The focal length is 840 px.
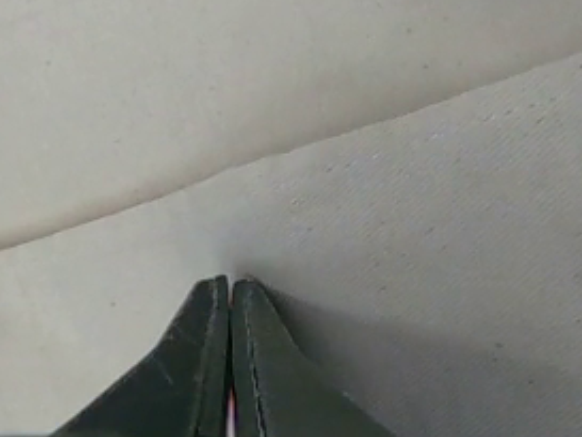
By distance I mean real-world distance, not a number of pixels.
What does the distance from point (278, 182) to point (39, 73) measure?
0.072 m

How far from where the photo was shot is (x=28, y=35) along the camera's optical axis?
19.7 centimetres

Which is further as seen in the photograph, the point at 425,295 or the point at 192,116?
the point at 192,116

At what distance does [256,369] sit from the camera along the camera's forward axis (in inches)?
4.03

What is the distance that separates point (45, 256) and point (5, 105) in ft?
0.129

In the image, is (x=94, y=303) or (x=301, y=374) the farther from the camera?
(x=94, y=303)

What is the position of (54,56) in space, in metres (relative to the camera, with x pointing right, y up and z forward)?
(-0.056, 0.038, 0.195)

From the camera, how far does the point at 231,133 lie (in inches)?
7.00

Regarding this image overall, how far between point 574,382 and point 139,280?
0.093 m

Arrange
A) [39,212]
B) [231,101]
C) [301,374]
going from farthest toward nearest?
[39,212], [231,101], [301,374]

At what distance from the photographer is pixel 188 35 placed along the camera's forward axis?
0.579 ft

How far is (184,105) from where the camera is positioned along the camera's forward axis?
18.1 cm

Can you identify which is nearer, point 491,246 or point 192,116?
point 491,246

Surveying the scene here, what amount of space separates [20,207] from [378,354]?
0.333ft

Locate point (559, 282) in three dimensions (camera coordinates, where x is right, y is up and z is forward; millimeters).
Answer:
(46, -11, 146)

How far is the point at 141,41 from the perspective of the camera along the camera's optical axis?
7.19 inches

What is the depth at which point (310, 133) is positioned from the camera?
0.554ft

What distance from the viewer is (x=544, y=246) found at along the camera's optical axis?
5.74 inches

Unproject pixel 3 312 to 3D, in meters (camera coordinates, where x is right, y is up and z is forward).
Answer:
(-0.074, -0.024, 0.211)

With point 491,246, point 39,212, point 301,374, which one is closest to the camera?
point 301,374

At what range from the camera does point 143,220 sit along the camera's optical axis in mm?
184
